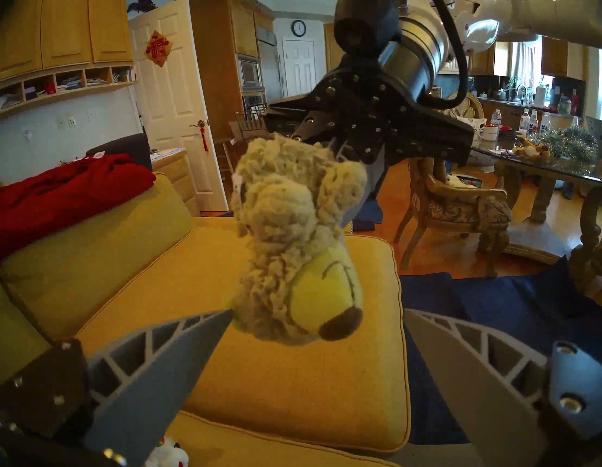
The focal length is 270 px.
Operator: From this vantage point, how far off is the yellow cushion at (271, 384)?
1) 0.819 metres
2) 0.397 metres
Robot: 2
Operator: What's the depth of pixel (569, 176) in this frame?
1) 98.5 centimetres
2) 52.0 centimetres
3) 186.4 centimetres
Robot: 1
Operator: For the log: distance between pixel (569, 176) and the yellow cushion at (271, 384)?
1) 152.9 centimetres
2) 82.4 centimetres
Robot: 1
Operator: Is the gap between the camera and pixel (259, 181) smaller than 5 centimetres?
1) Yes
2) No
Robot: 2
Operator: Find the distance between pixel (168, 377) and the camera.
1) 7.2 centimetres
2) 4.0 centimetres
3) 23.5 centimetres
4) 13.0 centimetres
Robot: 1
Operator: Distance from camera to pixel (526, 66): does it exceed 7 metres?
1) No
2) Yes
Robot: 1
